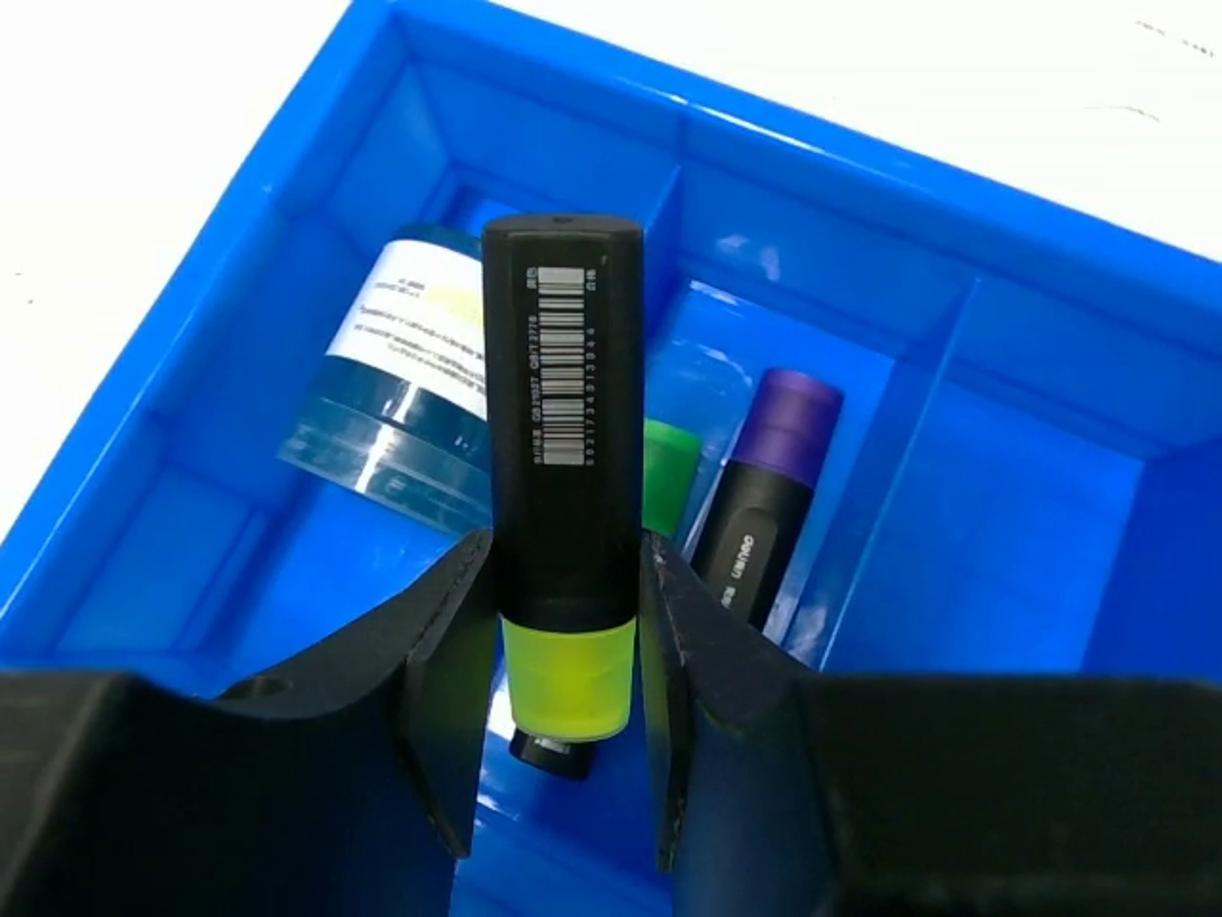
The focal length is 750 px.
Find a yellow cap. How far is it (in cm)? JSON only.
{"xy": [569, 679], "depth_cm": 13.9}
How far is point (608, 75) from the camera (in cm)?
18.1
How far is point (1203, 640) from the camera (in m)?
0.177
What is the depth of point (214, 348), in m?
0.186
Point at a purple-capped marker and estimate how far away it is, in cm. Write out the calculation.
Location: (766, 491)
Edge pixels: (722, 479), (806, 510)
Size in the image = √((806 − 722)² + (510 − 479)²) = 90 px
Real size ≈ 2.6 cm
Depth = focal length × real size / size in the image = 750 × 2.6 / 90 = 21.7 cm
